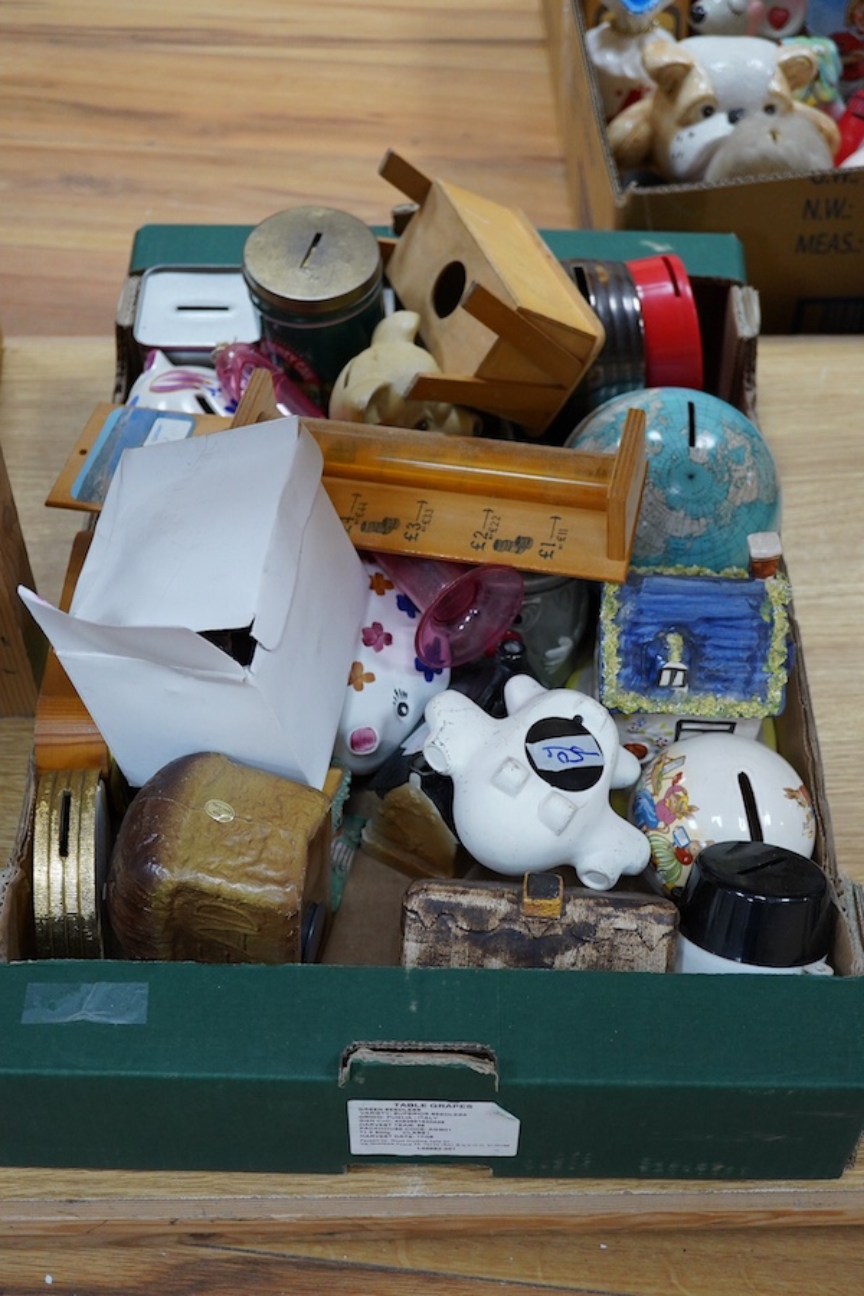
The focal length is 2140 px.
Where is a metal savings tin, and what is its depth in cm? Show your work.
Location: (314, 291)
Edges: (307, 208), (324, 411)
Span in pixels = sqrt((324 - 307)**2 + (411 - 208)**2) = 204 px
True span ~ 11.8 cm
Depth = focal length * true span / span in pixels = 2140 * 11.8 / 204 = 123.8 cm
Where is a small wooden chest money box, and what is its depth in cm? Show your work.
Location: (534, 925)
Edges: (405, 919), (676, 933)
Span in pixels = sqrt((676 - 405)**2 + (933 - 919)**2) = 271 px
True span ~ 13.2 cm
Depth = focal length * true span / span in pixels = 2140 * 13.2 / 271 = 104.2 cm
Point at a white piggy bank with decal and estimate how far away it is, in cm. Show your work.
Location: (536, 782)
Edges: (438, 696), (640, 871)
Span in pixels = sqrt((640 - 438)**2 + (871 - 696)**2) = 267 px
True span ~ 13.6 cm
Depth = focal length * true span / span in pixels = 2140 * 13.6 / 267 = 109.0 cm
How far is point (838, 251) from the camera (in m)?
1.476
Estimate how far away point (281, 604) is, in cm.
104.9
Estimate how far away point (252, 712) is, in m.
1.045
